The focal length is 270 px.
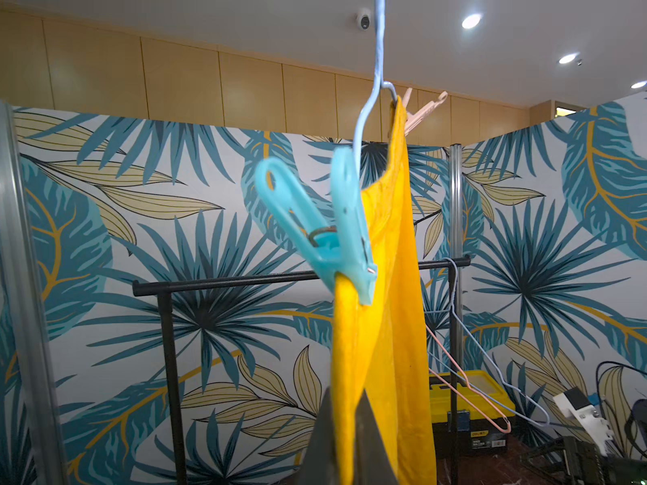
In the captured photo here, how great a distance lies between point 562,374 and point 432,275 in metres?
0.465

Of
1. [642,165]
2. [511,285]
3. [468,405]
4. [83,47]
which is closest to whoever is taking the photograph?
[642,165]

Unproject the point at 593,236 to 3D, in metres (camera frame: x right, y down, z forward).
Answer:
(0.695, -0.015, 0.644)

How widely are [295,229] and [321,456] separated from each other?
0.170 ft

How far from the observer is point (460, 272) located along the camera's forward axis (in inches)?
41.25

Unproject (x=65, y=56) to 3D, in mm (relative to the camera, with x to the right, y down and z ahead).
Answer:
(-1625, -1106, 1855)

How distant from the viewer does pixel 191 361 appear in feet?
2.382

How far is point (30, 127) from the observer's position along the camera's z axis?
580mm

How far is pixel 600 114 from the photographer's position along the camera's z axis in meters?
0.610

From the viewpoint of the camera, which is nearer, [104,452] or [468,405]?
[104,452]

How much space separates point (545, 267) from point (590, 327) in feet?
0.575

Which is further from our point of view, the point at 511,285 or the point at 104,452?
the point at 511,285

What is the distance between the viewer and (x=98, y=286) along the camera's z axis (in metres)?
0.639

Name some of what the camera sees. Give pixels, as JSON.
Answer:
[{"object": "teal plastic spring clothespin", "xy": [326, 235]}, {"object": "light blue wire hanger", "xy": [371, 105]}, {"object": "golden yellow cloth t-shirt", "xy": [389, 335]}]

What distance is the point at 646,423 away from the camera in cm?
32.1

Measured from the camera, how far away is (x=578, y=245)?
26.50 inches

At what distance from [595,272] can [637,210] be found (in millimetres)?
163

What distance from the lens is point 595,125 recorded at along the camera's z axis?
619 millimetres
